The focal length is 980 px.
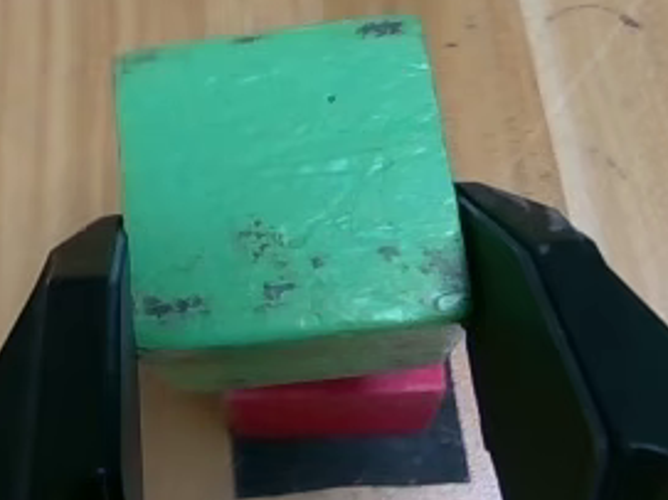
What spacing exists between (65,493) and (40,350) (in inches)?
0.74

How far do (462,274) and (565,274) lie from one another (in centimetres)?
1.3

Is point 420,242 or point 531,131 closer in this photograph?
point 420,242

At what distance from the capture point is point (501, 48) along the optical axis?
0.823 ft

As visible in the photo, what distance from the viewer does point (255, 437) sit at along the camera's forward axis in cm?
20.9

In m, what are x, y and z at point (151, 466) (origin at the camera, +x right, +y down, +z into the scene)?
(-0.040, 0.047, 0.210)

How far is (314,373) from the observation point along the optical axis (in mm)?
134

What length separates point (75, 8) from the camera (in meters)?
0.25

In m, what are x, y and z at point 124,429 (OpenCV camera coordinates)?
(-0.020, 0.017, 0.090)

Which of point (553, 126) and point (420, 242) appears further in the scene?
point (553, 126)

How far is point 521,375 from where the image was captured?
0.10 metres

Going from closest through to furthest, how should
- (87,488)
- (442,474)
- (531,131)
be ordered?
(87,488) → (442,474) → (531,131)

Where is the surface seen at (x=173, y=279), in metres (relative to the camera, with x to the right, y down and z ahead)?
(-0.018, 0.003, 0.110)

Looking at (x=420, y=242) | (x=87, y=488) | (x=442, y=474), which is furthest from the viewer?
(x=442, y=474)

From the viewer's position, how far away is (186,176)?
0.371 feet

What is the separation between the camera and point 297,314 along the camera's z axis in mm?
110

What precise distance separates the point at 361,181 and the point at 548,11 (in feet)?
0.52

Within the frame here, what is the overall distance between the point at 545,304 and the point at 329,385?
0.07m

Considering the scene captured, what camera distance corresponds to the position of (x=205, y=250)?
11.1 centimetres

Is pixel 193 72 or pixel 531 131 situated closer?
pixel 193 72

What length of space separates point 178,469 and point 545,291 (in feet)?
0.42

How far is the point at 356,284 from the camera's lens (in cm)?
11.1
